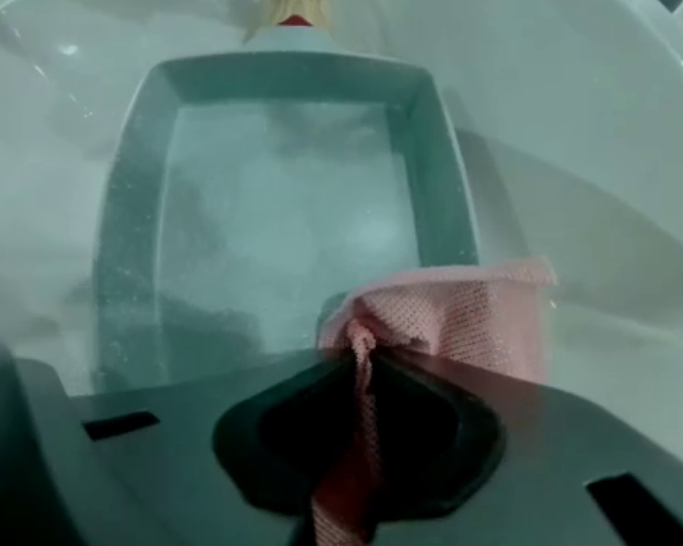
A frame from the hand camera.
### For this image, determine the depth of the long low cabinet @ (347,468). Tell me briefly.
I can't tell, because I don't see any long low cabinet.

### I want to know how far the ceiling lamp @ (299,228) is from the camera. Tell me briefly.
I'd need a view that shows the ceiling lamp, and this one doesn't.

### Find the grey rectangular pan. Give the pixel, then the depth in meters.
(280,213), 0.117 metres

